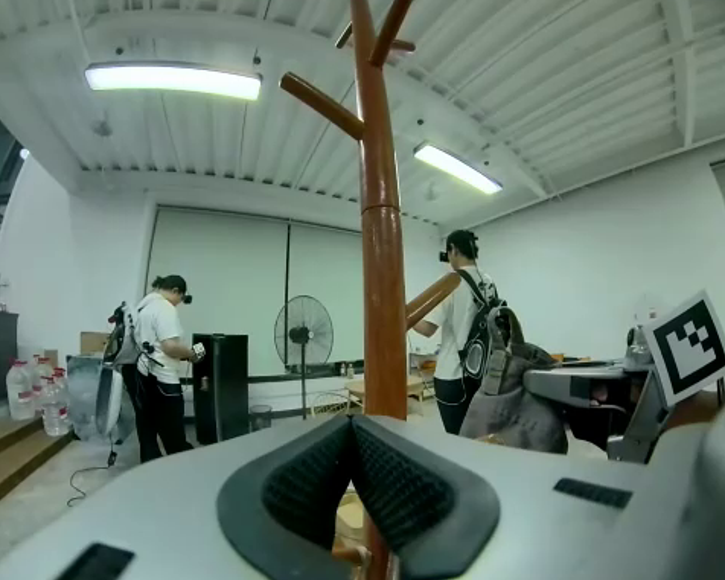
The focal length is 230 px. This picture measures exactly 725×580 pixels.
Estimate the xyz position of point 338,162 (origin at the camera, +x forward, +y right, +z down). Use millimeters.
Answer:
(3577, -381, -2140)

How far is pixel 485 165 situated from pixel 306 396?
5.348 m

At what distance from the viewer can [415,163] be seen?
366.2 cm

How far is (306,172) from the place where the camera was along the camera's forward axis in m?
3.845

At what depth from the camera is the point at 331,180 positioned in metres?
4.150

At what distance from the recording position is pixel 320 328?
324.8 cm

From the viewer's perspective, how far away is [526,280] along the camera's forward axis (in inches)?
164.69

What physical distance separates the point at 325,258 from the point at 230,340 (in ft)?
9.201

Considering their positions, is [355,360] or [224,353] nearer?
[224,353]

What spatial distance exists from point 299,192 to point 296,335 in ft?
9.801

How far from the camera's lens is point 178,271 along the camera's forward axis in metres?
3.557

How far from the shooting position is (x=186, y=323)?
3.563 meters

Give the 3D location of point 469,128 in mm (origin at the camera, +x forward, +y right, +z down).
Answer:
(2477, 1366, -2067)

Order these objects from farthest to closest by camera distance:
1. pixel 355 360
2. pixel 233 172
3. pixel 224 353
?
1. pixel 355 360
2. pixel 233 172
3. pixel 224 353

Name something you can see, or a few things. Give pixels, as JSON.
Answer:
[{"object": "pole", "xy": [381, 253]}]

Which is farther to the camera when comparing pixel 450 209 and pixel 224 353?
pixel 450 209

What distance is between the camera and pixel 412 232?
5.791m

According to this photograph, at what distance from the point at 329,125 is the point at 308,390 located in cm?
450.5
